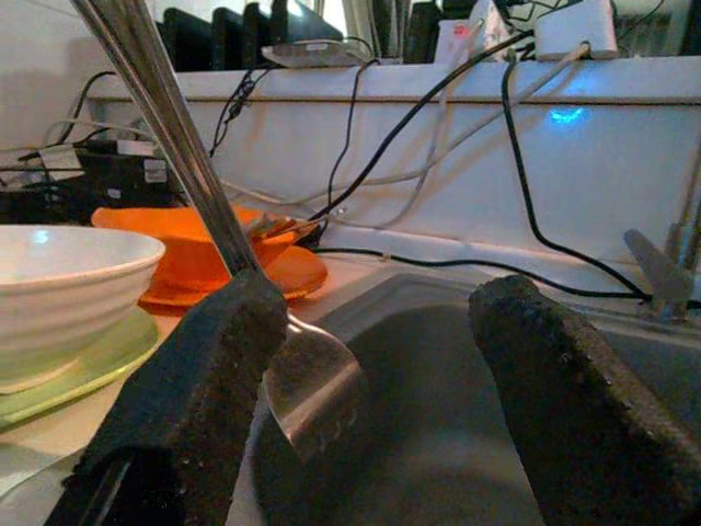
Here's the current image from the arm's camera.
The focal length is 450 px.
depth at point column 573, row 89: 0.433 metres.
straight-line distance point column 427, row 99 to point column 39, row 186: 0.584 metres.
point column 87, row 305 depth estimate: 0.194 metres.
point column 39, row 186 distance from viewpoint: 0.656 metres.
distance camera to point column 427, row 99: 0.457 metres.
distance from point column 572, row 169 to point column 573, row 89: 0.079 metres.
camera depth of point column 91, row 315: 0.201 metres.
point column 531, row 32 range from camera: 0.451 metres.
